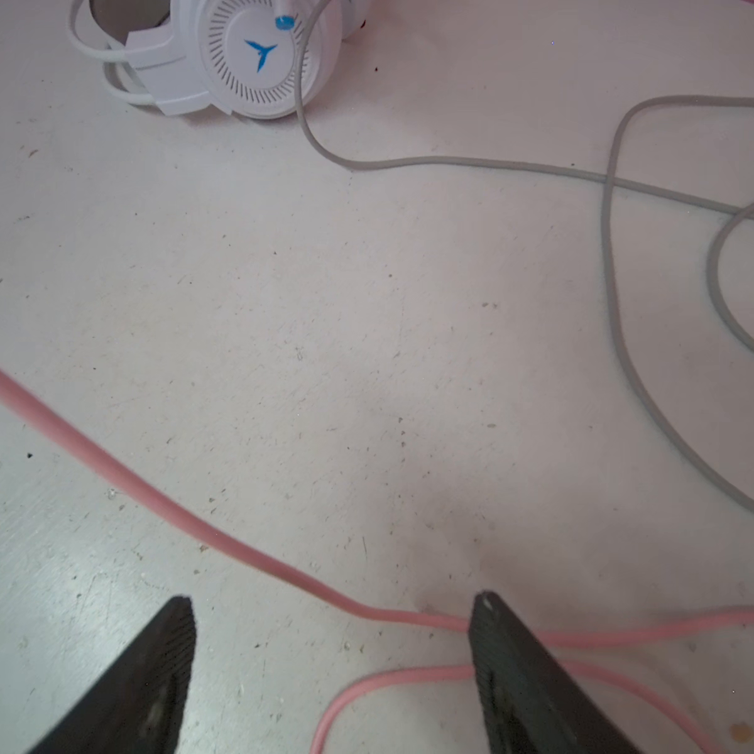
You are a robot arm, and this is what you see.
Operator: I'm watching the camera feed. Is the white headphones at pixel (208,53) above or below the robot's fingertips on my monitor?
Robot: above
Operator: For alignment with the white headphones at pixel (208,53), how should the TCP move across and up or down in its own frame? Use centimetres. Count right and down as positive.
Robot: [-6.7, -13.3]
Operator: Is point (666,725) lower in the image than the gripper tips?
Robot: yes
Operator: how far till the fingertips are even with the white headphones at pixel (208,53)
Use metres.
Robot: 0.232
